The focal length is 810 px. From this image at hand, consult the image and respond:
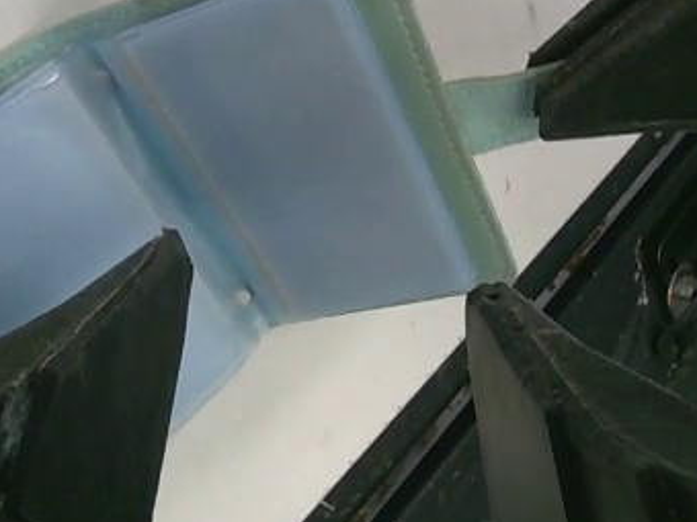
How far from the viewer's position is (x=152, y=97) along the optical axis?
18.7cm

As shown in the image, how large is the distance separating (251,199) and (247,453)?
8.6cm

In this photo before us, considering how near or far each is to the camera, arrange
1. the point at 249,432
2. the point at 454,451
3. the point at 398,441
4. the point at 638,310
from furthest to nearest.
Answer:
1. the point at 638,310
2. the point at 454,451
3. the point at 398,441
4. the point at 249,432

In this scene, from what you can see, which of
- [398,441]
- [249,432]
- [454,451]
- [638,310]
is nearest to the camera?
[249,432]

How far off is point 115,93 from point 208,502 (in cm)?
12.1

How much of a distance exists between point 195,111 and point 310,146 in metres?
0.03

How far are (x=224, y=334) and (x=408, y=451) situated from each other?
10.3cm

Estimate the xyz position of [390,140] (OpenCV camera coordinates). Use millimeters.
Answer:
(9, -26, 172)

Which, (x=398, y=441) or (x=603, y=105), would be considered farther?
(x=398, y=441)

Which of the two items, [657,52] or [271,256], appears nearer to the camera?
[657,52]

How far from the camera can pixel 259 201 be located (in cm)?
19.9

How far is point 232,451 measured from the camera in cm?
24.1

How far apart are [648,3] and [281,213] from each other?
97 millimetres

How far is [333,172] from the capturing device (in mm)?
184

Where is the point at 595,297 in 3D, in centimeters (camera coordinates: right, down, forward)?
(11.0, 1.6, 35.6)

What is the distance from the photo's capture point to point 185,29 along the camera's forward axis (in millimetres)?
173

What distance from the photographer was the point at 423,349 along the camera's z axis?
0.944 ft

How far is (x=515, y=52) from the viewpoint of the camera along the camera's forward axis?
29.5cm

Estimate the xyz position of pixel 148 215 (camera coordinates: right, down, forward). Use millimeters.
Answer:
(-50, -12, 202)

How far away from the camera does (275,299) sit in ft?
0.72

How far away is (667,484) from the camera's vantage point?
0.06m

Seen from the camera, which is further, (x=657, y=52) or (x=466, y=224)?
(x=466, y=224)

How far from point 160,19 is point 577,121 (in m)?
0.09
